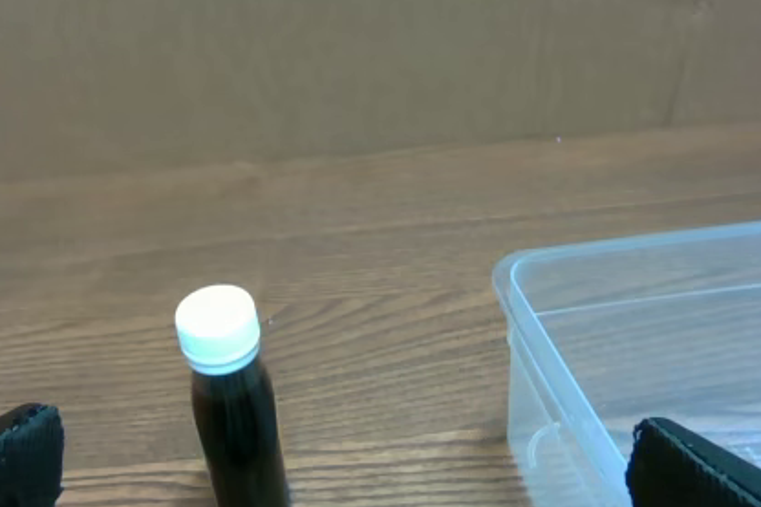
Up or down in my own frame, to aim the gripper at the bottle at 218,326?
down

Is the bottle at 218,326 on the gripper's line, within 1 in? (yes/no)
No

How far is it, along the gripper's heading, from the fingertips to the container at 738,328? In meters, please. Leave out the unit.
0.160

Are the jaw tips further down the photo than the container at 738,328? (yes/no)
Yes

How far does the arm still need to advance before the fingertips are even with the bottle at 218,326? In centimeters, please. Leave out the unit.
10.2

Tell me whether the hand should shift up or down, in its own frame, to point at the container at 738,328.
down

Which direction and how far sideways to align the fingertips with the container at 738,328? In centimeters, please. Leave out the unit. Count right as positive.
+18.7

